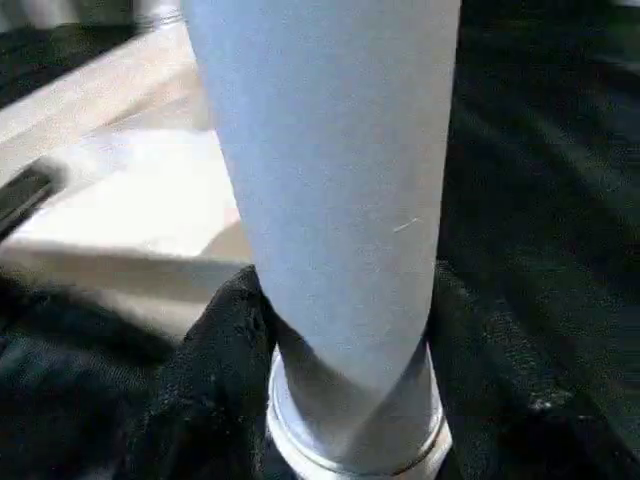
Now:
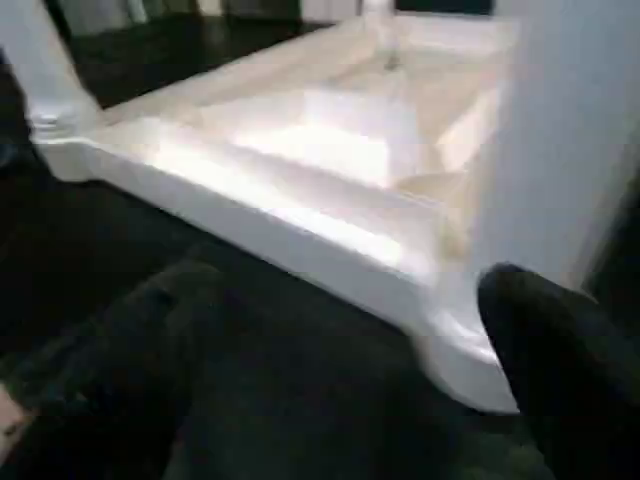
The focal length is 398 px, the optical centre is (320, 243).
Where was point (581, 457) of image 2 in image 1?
on the gripper
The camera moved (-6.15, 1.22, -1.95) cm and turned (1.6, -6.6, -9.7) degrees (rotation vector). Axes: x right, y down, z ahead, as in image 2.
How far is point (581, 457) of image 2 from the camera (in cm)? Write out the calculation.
Match in image 1: it moves with the camera, so can't triangulate
Estimated depth ≈ 6.5 cm
